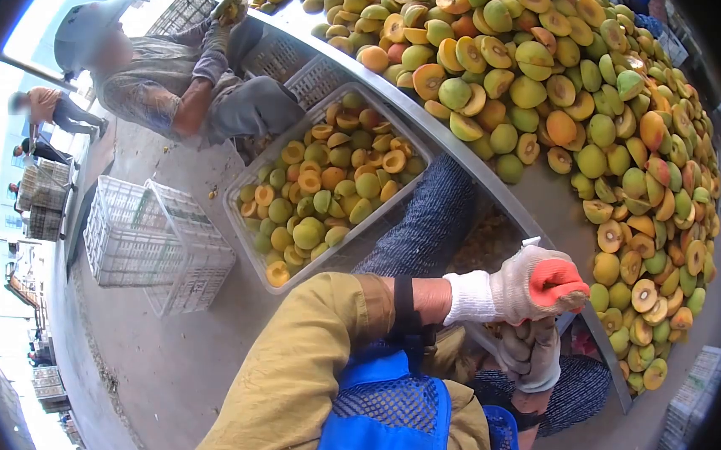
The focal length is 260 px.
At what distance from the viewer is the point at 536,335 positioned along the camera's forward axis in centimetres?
23.5

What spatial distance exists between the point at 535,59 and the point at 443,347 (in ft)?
1.595

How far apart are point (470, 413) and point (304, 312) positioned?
0.245 meters

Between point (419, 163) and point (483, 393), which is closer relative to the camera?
point (483, 393)

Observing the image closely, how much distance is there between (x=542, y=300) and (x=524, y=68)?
333mm

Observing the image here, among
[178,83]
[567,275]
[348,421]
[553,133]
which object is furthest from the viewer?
[178,83]

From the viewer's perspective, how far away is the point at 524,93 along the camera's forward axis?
1.014 feet

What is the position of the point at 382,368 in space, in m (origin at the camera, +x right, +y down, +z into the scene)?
(0.027, 0.167, 0.269)

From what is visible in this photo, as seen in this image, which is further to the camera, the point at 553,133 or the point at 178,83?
the point at 178,83

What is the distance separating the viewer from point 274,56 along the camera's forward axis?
88.5 cm

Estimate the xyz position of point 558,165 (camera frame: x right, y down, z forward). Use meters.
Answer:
(0.347, -0.106, 0.347)

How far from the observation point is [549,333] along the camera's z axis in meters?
0.220

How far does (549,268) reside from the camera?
0.209m

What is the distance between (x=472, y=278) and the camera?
0.933 feet

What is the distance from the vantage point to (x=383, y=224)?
27.21 inches

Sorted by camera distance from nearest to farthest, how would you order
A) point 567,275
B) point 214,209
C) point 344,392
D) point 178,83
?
1. point 567,275
2. point 344,392
3. point 178,83
4. point 214,209

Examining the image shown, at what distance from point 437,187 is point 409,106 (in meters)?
0.144

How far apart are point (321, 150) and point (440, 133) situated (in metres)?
0.364

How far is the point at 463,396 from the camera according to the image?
0.805 ft

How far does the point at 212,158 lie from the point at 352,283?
3.703 ft

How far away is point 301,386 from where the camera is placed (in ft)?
0.549

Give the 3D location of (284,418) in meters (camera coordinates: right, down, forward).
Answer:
(-0.052, 0.135, 0.137)

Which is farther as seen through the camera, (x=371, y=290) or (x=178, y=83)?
(x=178, y=83)
